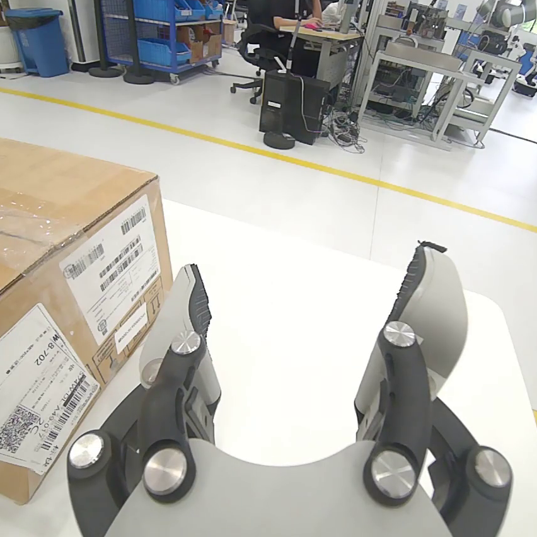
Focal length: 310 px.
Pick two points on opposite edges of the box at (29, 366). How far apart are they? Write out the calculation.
Physical span: about 31.0 cm
Endpoints: (29, 144), (29, 498)
Apparent span = 498 - 144 = 354 px
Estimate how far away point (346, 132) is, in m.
2.592
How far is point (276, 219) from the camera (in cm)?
157.8
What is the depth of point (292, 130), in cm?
243.0
